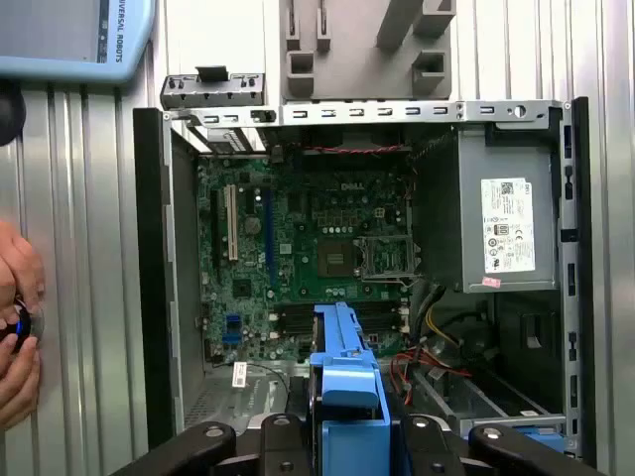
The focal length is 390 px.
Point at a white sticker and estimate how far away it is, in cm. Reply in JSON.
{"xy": [506, 197], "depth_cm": 32.2}
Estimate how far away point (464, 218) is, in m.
0.32
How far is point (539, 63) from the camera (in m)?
0.48
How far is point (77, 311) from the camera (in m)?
0.47
